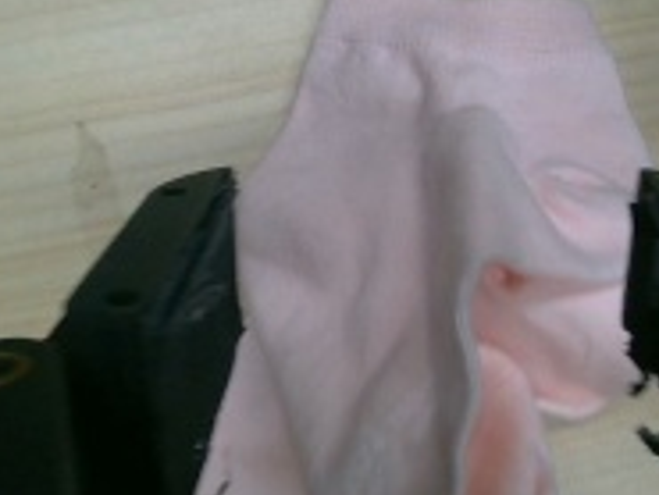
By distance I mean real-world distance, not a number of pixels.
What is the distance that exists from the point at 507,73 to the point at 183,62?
80mm

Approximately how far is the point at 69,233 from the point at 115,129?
1.06 inches

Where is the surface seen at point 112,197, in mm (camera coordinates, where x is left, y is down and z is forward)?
(52, -12, 188)

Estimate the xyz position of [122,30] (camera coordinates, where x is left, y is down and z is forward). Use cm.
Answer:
(5.1, -5.4, 19.0)

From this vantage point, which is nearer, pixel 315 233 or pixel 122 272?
pixel 122 272

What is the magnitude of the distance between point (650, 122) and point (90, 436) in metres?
0.159

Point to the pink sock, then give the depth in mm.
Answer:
(425,350), 172 mm

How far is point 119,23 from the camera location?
190mm

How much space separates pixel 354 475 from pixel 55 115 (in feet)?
0.361

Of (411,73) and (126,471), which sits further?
(411,73)

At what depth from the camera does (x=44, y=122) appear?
189 millimetres

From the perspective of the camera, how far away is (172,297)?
0.077m

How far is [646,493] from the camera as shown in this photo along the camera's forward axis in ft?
0.604

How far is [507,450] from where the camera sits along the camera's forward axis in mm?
175

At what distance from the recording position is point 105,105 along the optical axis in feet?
0.620

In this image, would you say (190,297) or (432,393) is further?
(432,393)

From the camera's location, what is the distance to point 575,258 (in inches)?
6.63

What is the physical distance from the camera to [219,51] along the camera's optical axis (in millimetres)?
189
